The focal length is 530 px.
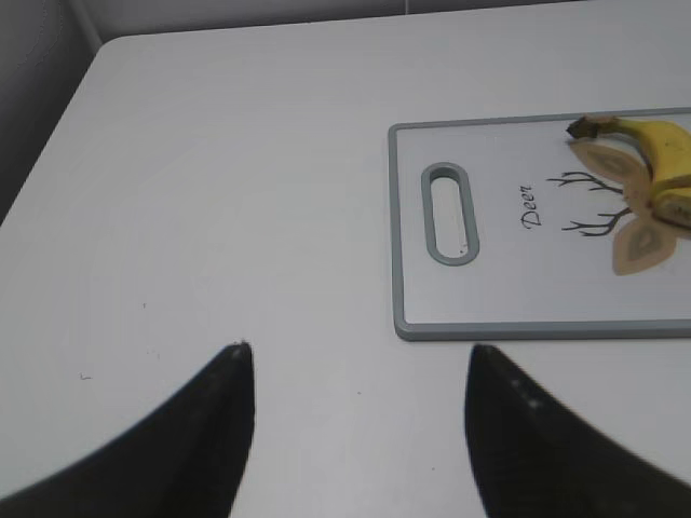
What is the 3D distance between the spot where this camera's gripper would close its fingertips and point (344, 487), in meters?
0.224

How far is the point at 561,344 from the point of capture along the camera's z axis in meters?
0.358

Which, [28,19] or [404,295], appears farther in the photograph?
[28,19]

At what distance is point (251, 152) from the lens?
1.675 ft

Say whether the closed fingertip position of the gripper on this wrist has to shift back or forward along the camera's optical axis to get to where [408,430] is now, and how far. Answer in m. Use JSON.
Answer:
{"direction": "forward", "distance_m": 0.212}

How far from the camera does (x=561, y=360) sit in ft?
1.153

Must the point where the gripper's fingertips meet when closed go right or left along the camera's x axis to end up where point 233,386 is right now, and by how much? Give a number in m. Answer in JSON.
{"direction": "left", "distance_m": 0.024}

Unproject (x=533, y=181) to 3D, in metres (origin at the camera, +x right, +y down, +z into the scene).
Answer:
(0.155, -0.051, 0.445)

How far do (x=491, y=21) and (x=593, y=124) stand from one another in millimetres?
225

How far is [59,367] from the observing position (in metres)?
0.383

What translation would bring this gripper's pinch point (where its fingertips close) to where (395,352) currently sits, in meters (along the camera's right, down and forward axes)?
(0.030, 0.043, 0.246)

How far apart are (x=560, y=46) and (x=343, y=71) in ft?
0.762

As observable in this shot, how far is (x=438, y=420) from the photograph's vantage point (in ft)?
1.095

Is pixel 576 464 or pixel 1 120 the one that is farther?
pixel 1 120

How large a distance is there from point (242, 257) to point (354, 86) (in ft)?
0.782

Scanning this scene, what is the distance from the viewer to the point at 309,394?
352 mm

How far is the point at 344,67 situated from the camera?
1.921ft

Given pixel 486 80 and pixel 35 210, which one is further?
pixel 486 80

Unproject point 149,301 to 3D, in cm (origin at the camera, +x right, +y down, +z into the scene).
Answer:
(-15.4, 4.5, 41.1)

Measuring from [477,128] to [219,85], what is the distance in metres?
0.286

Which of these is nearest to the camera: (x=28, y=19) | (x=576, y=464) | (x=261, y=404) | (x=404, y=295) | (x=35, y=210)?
(x=576, y=464)

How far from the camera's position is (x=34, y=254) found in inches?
17.88

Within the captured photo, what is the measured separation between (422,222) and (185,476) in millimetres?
364

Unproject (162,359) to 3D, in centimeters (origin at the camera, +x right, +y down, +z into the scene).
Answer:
(-13.2, 8.3, 37.9)

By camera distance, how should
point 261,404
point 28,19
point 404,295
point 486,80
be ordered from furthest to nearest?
point 28,19 > point 486,80 > point 404,295 > point 261,404

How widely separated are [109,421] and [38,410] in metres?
0.054

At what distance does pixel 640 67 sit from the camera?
0.534 metres
